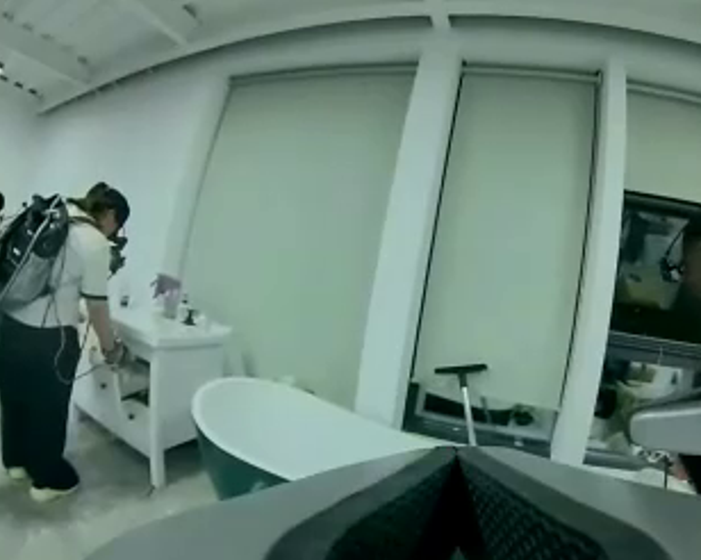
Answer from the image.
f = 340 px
What depth does the camera see the surface at (x=281, y=235) at?
(1) 1.04 m
(2) 2.18 m
(2)

What depth does the camera see the surface at (x=215, y=306) at?
(1) 2.35 m
(2) 0.73 m
(3) 1.31 m
(4) 4.24 m
(1)

What depth does the camera see the surface at (x=208, y=429) at?
(1) 0.63 m
(2) 1.12 m
(3) 0.36 m
(4) 1.99 m
(2)

What depth does the camera see the surface at (x=258, y=46) at?
(1) 2.29 m
(2) 1.10 m
(1)

What depth does the camera see the surface at (x=301, y=171) at?
(1) 3.92 m
(2) 2.18 m
(2)

What depth does the camera see the surface at (x=435, y=351) at?
(1) 3.41 m
(2) 1.72 m
(2)

